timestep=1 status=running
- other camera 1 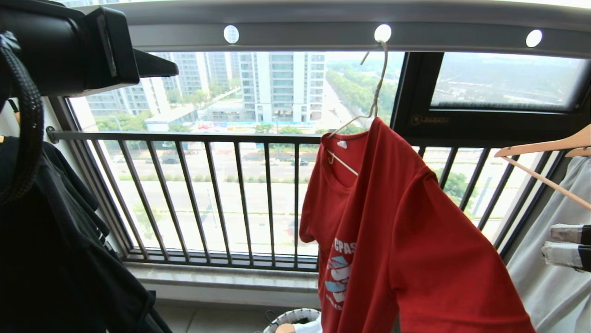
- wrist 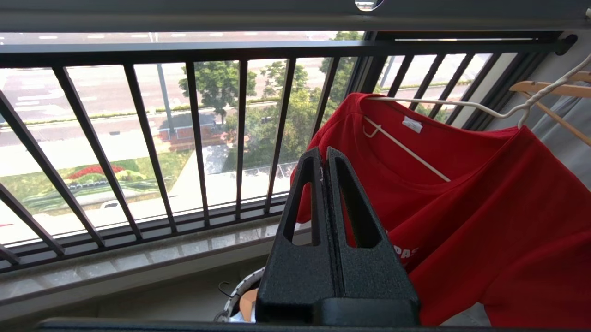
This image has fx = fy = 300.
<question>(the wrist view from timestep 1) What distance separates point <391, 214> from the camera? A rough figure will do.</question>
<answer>About 45 centimeters</answer>
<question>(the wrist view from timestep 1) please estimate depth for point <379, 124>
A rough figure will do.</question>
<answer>About 40 centimeters</answer>
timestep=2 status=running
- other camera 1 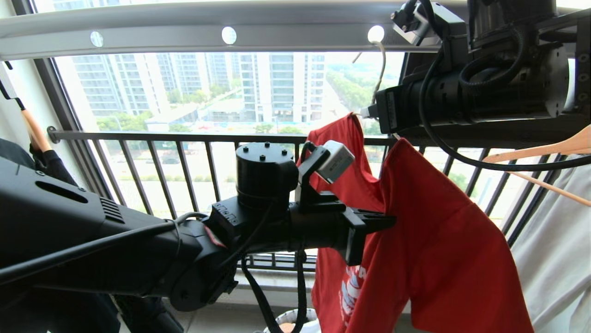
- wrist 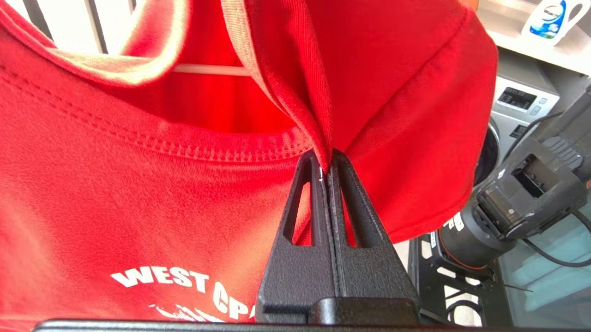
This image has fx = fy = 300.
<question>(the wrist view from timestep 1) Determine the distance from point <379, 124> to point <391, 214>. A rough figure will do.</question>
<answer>About 14 centimeters</answer>
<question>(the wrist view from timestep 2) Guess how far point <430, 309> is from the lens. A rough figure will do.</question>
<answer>About 45 centimeters</answer>
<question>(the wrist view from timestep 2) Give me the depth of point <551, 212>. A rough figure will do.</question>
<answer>About 37 centimeters</answer>
